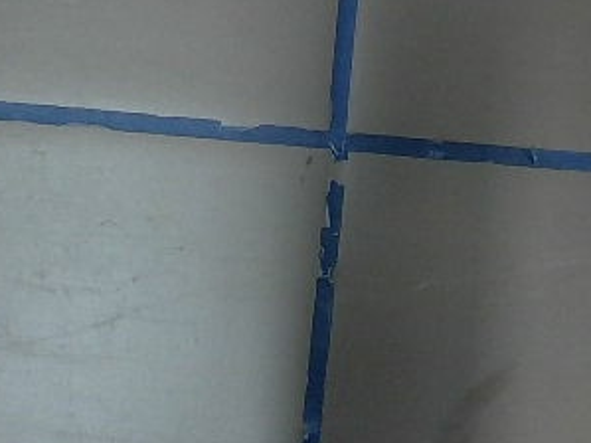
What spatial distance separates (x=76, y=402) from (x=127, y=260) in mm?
83

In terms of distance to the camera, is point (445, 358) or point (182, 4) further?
point (445, 358)

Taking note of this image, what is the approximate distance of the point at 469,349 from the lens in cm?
50.5

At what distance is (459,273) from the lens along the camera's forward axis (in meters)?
0.498

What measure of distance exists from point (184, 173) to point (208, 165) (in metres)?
0.013

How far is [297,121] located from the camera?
0.482m

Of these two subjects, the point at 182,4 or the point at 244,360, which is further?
the point at 244,360

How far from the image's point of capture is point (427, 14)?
0.476 meters

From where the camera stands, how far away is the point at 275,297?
0.497 meters

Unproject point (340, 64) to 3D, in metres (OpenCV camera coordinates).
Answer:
(0.024, -0.083, 0.478)

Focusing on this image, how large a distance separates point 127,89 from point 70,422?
7.21 inches

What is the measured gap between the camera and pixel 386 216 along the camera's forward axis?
0.492 meters

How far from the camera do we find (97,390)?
0.501 meters

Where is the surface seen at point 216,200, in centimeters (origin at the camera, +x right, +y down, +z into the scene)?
(-4.2, -1.1, 48.7)

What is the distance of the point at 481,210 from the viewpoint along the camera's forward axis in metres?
0.493

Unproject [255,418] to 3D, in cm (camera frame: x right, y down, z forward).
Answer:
(-2.2, 10.6, 50.7)

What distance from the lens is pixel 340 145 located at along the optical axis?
1.591 ft

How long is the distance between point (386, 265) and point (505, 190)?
0.075 metres

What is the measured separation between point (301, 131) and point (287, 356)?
0.122m

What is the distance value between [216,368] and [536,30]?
0.248 metres
